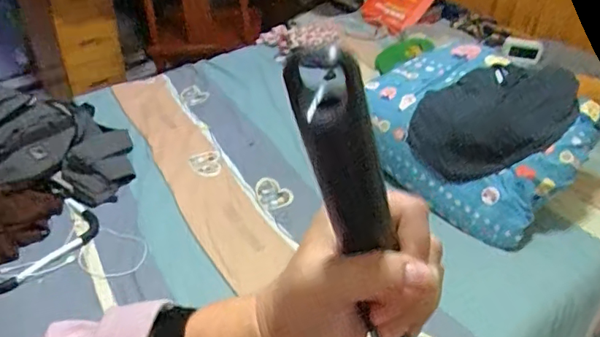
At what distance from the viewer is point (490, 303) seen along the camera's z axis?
125.7 centimetres

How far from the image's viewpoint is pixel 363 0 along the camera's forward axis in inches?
98.60

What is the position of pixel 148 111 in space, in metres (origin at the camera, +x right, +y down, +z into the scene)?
(-0.511, -0.193, 1.735)

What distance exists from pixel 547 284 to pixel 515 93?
1.574 ft

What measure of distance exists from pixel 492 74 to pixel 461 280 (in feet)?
1.77

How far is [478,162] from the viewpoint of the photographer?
132.4cm

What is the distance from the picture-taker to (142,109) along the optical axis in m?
1.75

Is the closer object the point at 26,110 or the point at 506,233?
the point at 506,233

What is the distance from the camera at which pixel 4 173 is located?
1.38 meters

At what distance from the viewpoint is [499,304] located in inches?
49.07

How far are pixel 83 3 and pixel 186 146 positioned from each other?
1305mm

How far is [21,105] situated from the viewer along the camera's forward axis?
1.48m

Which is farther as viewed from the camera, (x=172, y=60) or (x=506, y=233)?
(x=172, y=60)

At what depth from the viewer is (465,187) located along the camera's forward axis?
133.5cm

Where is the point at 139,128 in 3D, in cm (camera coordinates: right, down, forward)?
(-52.7, -13.1, 168.9)

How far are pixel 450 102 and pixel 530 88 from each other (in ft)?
0.65

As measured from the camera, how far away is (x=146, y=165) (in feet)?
5.01

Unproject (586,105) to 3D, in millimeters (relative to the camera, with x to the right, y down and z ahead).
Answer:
(745, -164, 1336)

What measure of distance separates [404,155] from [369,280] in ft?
3.94

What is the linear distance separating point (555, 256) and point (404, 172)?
0.43 m

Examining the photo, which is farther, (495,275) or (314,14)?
(314,14)

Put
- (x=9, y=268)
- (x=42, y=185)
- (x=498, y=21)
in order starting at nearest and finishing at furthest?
(x=9, y=268) → (x=42, y=185) → (x=498, y=21)

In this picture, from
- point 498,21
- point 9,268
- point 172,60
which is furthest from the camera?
point 172,60
